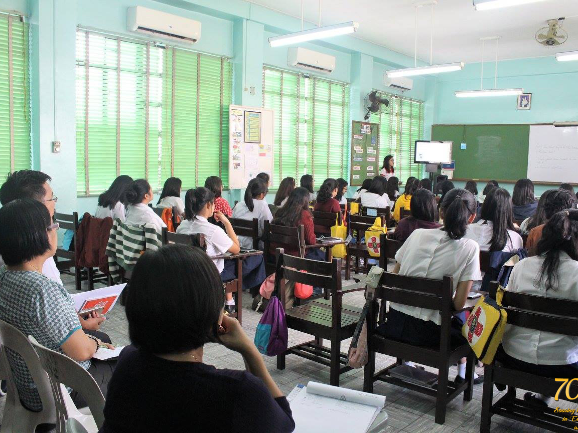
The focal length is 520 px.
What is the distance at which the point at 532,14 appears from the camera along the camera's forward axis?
7.45m

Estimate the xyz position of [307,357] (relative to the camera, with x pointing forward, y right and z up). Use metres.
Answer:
(3.22, 0.11, -0.88)

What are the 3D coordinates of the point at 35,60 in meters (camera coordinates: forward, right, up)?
(5.43, -2.62, 1.61)

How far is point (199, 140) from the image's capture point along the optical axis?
736cm

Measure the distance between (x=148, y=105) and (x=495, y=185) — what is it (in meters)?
4.38

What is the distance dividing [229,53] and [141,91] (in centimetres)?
157

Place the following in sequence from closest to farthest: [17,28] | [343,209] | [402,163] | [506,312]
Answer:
1. [506,312]
2. [17,28]
3. [343,209]
4. [402,163]

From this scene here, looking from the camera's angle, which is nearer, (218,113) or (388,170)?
(218,113)

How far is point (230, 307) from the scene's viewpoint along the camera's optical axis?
4.20 metres

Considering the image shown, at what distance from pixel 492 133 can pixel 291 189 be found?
7.00 m

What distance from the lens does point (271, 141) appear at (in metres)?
8.07

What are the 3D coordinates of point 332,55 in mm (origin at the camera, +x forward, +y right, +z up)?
(9217, 773, 2870)

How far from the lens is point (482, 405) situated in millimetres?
2455

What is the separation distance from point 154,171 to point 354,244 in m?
2.90

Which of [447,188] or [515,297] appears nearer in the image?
[515,297]

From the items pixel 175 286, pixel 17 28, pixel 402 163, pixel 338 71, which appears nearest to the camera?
pixel 175 286

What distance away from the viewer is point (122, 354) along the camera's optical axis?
3.95 ft

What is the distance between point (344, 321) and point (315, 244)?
160 centimetres

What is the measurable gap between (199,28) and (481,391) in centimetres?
561

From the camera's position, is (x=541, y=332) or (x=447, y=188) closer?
(x=541, y=332)

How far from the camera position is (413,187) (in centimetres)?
700

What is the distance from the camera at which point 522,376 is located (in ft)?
7.51

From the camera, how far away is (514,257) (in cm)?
292
